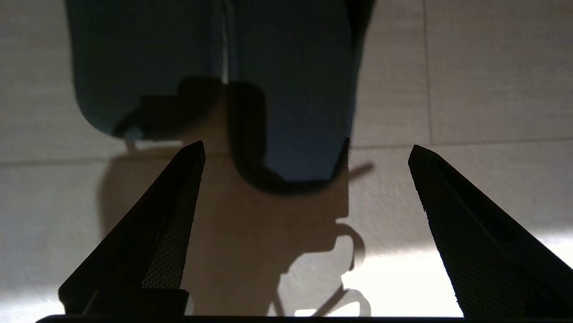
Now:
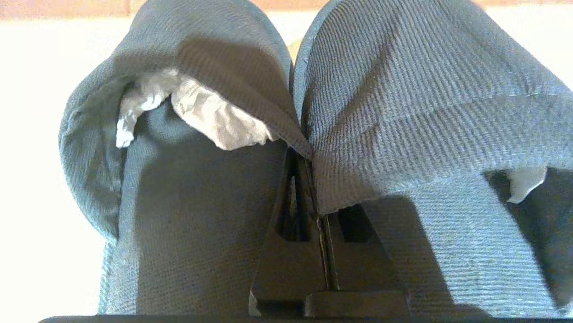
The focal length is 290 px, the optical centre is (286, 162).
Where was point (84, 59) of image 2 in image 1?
out of view
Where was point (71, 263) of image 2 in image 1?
out of view
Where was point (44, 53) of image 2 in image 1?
out of view
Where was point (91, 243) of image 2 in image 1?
out of view
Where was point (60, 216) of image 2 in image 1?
out of view
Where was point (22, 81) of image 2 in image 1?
out of view
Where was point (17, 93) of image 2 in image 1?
out of view
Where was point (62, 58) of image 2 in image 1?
out of view
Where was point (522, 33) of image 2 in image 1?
out of view
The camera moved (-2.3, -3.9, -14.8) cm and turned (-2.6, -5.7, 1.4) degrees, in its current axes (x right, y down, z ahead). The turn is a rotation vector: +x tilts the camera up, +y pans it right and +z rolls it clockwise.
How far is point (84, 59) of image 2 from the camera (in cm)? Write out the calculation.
In image 1: out of view, so can't triangulate
Depth by eye ≈ 29.3 cm
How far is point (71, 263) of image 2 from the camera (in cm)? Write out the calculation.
In image 1: out of view, so can't triangulate
Depth by eye ≈ 30.5 cm
